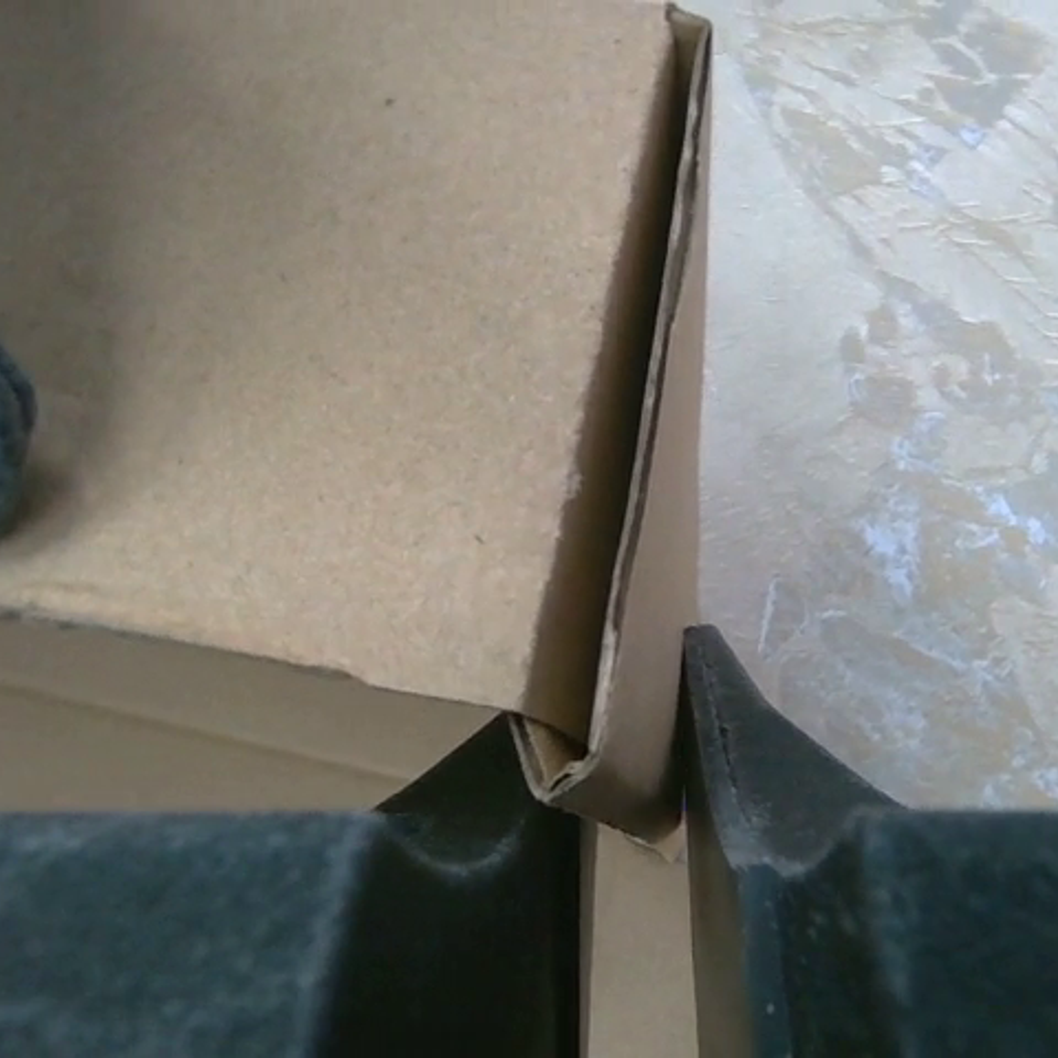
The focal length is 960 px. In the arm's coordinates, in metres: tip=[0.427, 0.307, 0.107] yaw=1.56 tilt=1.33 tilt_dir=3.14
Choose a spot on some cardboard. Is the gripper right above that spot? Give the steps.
Cardboard: at (314, 221)
Spot straight below the gripper: (642, 642)
Gap right in the picture ≈ -0.020 m
Gap up in the picture ≈ 0.007 m
Picture right, in the arm's axes = (cos(yaw), sin(yaw)) = (cos(1.56), sin(1.56)) = (0.011, 1.000)
Picture up, in the arm's axes = (-sin(yaw), cos(yaw)) = (-1.000, 0.011)
Move = gap right × picture right + gap up × picture up = -0.020 × (0.011, 1.000) + 0.007 × (-1.000, 0.011) = (-0.007, -0.020) m
New position = tip + move = (0.427, 0.307) + (-0.007, -0.020) = (0.420, 0.287) m
Distance to move = √((-0.007)² + (-0.020)²) = 0.021 m
Lined up (within 0.02 m)? 0.021 ≥ 0.02, so no
